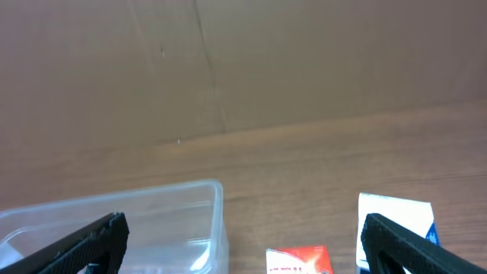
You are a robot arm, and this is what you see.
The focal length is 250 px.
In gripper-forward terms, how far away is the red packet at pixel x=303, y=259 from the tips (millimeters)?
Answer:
~119 mm
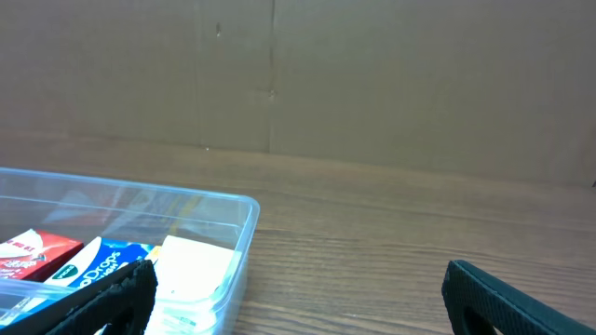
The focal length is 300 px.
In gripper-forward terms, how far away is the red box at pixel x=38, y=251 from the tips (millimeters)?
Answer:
~161 mm
